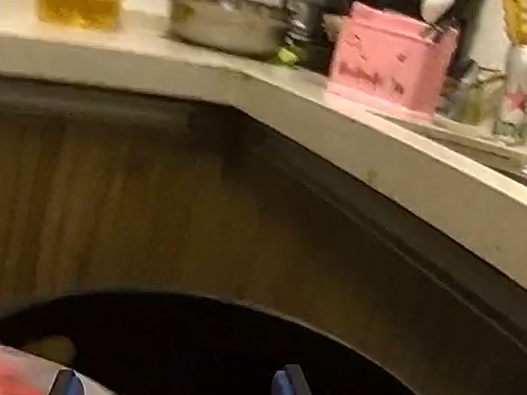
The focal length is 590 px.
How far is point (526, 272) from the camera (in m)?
0.320
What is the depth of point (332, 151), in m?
0.531
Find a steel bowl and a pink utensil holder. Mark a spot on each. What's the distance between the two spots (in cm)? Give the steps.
Steel bowl: pixel (211, 19), depth: about 104.2 cm
Pink utensil holder: pixel (391, 58), depth: about 71.2 cm
Gap across the image: about 28.3 cm
Depth gap = 104.2 - 71.2 = 33.0 cm
Distance = sqrt(gap across the image^2 + depth gap^2) = sqrt(28.3^2 + 33.0^2) = 43.5 cm
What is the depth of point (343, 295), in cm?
54.5
